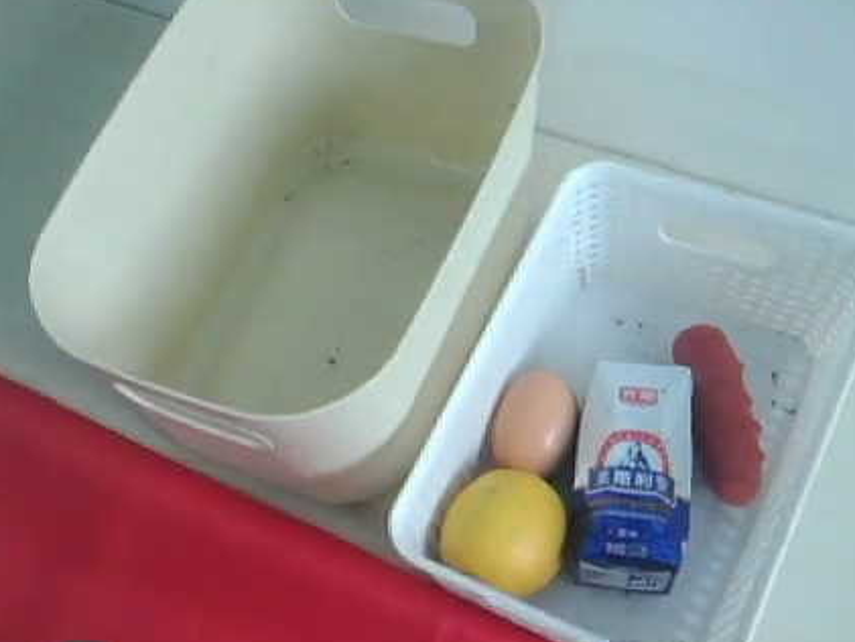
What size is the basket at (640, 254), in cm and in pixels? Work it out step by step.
Actual size ≈ 21.7 cm
Edge pixels: (546, 636), (723, 189)
Size in pixels = √((723 - 546)² + (636 - 189)²) = 481 px
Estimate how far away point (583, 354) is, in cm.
52.9
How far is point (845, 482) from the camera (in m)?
0.48
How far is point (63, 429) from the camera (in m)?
0.56
